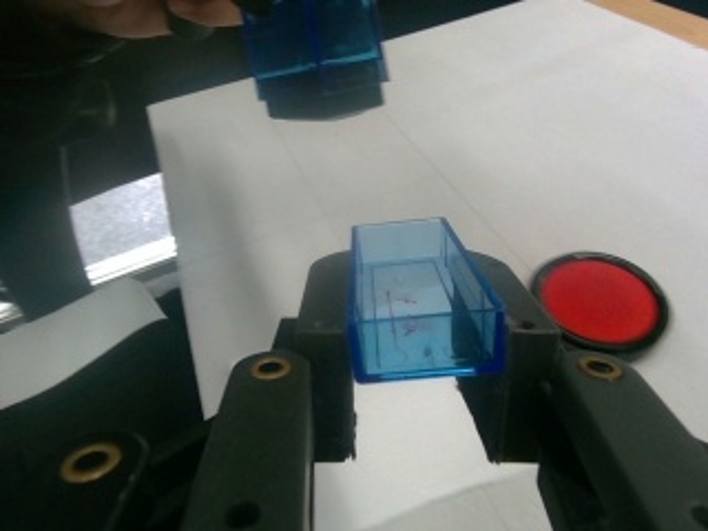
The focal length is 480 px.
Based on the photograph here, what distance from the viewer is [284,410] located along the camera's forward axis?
6.2 cm

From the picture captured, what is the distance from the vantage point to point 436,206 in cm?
33.2

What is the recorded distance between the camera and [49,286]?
435 millimetres

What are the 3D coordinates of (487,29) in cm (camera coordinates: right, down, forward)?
(14.5, -25.5, 51.4)

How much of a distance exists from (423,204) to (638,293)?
0.145 m

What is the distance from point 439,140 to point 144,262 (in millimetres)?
1145

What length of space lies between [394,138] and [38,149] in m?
0.258

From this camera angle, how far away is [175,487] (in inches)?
2.46

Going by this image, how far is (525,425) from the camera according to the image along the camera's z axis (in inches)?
3.03

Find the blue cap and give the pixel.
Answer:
(423, 299)

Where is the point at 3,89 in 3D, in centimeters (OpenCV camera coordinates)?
(-20.6, -10.4, 28.4)

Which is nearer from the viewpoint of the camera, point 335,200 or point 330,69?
point 330,69

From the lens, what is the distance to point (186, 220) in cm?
35.6

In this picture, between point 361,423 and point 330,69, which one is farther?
point 361,423

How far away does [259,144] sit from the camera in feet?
1.360

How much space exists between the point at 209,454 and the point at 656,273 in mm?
285

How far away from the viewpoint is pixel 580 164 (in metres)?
0.343

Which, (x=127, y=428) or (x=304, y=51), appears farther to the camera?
(x=127, y=428)
